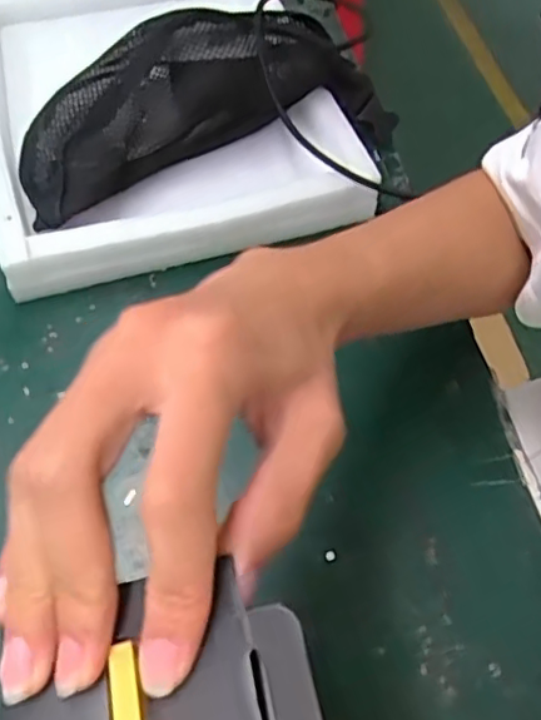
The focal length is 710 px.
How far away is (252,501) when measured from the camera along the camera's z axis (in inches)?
8.42

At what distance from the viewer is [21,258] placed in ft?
1.597

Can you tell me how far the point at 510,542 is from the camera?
426mm

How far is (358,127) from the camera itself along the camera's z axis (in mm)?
614

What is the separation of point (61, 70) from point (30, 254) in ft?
1.314

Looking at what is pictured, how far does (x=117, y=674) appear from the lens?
0.193 metres

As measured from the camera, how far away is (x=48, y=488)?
18.4 cm

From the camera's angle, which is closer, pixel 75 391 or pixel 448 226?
pixel 75 391

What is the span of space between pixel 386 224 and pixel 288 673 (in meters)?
0.263

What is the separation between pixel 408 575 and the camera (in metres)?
0.419

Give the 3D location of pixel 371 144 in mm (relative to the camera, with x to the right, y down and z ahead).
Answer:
(89, -190, 625)

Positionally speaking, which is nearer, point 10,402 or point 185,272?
point 10,402

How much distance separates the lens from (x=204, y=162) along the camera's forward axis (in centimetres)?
57.3

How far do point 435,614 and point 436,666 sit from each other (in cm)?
2.7

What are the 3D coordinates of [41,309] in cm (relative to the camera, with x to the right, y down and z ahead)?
(-16.9, -3.7, 51.8)

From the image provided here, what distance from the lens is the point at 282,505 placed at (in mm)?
214

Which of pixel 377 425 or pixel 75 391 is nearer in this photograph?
pixel 75 391

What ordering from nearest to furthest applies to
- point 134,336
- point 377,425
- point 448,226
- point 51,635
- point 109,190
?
point 51,635, point 134,336, point 448,226, point 377,425, point 109,190

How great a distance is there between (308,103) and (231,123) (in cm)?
6.8

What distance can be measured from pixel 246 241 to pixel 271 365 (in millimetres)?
326

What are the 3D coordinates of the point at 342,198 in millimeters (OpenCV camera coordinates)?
(55, -124, 543)

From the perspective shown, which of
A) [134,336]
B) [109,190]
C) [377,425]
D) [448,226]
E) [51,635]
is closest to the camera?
[51,635]

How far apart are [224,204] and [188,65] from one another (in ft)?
0.389
